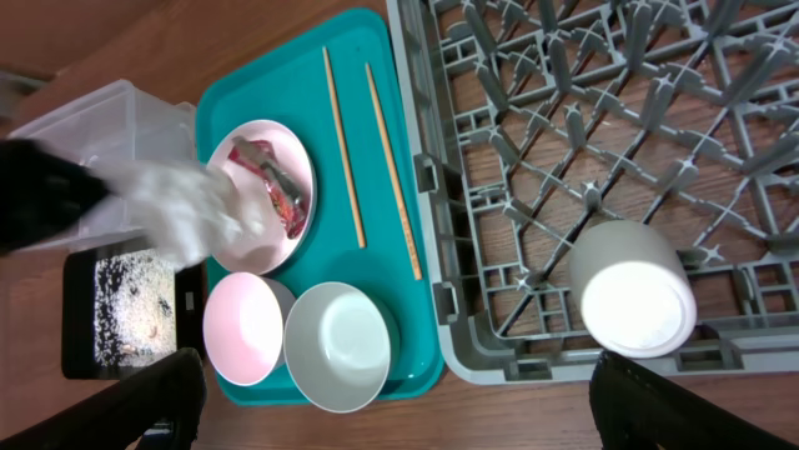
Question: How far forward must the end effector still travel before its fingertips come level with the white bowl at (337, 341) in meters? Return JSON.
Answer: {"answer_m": 0.264}

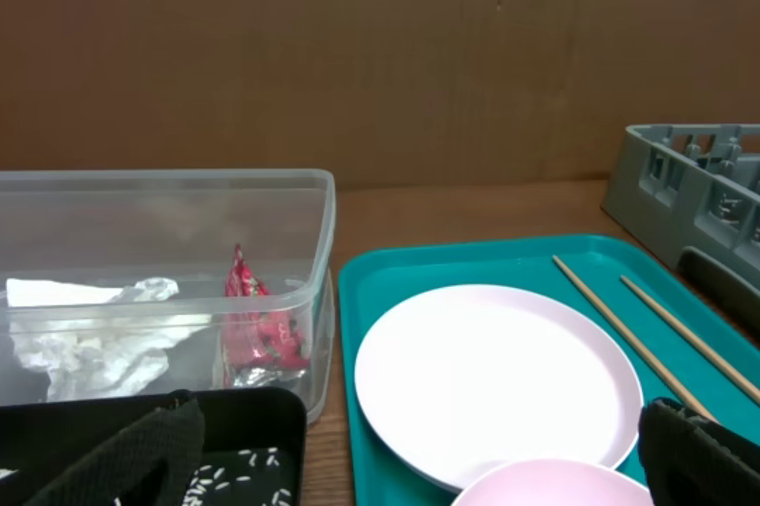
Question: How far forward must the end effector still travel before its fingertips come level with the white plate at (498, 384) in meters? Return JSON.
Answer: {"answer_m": 0.171}

